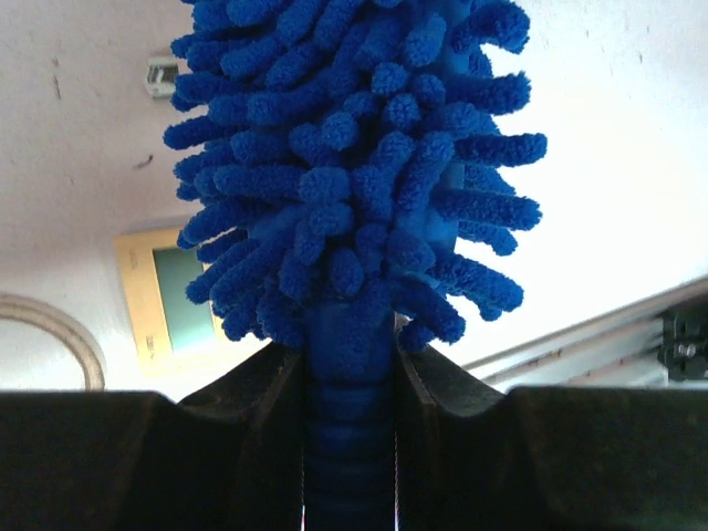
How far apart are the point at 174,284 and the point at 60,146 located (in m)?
0.085

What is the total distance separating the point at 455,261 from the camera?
101 mm

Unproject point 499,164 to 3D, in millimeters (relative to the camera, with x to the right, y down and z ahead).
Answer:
(34, -24, 102)

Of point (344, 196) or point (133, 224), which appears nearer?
point (344, 196)

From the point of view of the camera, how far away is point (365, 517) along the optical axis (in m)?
0.104

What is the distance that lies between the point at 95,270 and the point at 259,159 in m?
0.162

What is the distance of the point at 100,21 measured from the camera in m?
0.204

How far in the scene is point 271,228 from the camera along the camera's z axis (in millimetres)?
111

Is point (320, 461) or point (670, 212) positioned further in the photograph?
point (670, 212)

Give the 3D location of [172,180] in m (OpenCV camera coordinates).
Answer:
(-0.095, -0.044, 0.226)

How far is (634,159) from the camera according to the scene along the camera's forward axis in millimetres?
323

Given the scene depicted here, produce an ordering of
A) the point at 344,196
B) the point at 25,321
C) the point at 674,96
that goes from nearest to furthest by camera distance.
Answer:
the point at 344,196 → the point at 25,321 → the point at 674,96

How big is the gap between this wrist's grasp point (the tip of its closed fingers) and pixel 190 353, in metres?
0.124

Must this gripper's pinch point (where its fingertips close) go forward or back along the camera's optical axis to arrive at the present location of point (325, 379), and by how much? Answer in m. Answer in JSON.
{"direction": "back", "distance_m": 0.045}

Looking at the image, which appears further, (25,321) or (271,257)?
(25,321)

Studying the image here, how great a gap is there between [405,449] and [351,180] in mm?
60

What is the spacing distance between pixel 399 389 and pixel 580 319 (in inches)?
11.27

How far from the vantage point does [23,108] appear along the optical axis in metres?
0.200

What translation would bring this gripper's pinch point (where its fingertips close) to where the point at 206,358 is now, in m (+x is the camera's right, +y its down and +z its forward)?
(-0.079, 0.034, 0.088)

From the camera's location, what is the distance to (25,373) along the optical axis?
0.718ft

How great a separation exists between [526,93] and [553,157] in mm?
228

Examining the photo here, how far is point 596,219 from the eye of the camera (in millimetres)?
322

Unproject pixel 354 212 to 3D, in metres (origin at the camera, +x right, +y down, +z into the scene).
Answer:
(0.000, -0.012, 0.100)

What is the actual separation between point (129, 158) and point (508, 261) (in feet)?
0.794

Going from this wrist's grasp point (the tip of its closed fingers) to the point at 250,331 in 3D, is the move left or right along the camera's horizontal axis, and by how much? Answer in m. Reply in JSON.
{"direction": "left", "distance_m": 0.027}

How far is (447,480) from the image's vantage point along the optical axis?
0.060 metres

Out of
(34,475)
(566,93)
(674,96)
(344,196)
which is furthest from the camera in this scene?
(674,96)
